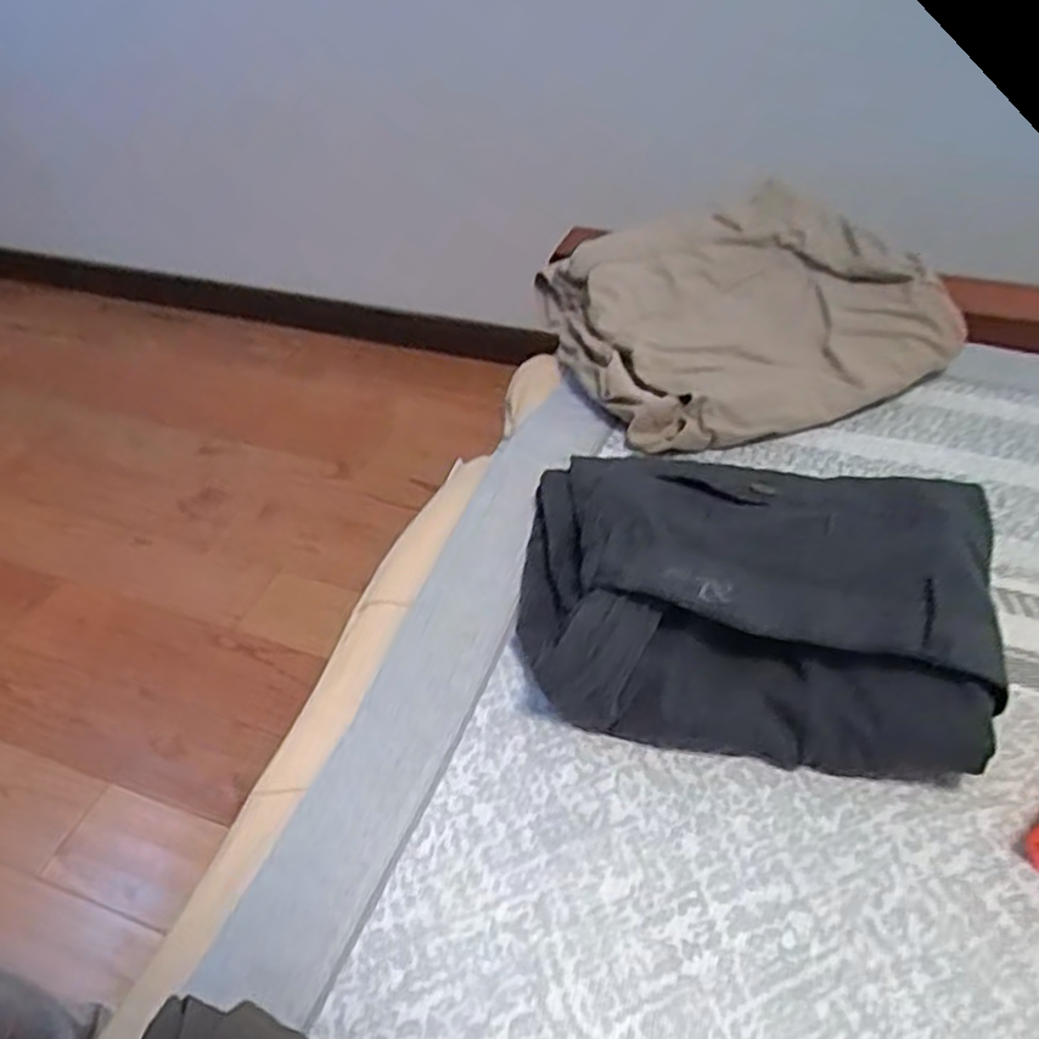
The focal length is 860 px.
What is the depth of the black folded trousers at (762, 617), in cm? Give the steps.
Endpoints: (519, 598), (1001, 636)
Real size ~ 26.9 cm
Size in the image = sqrt((1001 - 519)**2 + (636 - 598)**2) = 483 px
Depth = focal length * real size / size in the image = 860 * 26.9 / 483 = 47.9 cm
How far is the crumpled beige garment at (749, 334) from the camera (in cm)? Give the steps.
Endpoints: (567, 372), (920, 258)
Real size ~ 29.3 cm
Size in the image = sqrt((920 - 567)**2 + (372 - 258)**2) = 371 px
Depth = focal length * real size / size in the image = 860 * 29.3 / 371 = 67.9 cm
